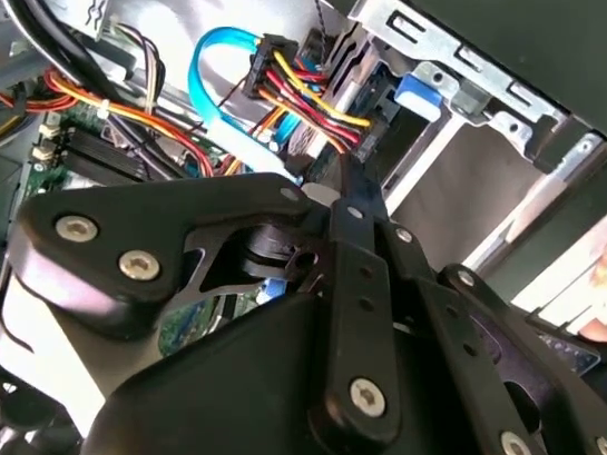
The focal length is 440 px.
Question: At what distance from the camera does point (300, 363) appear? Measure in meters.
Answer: 0.07

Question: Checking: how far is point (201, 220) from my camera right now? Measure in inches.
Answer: 4

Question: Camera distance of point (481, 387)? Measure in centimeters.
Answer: 8

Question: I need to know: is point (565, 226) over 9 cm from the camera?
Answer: yes

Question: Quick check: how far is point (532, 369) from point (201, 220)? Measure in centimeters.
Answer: 8

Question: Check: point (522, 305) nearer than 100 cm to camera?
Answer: yes

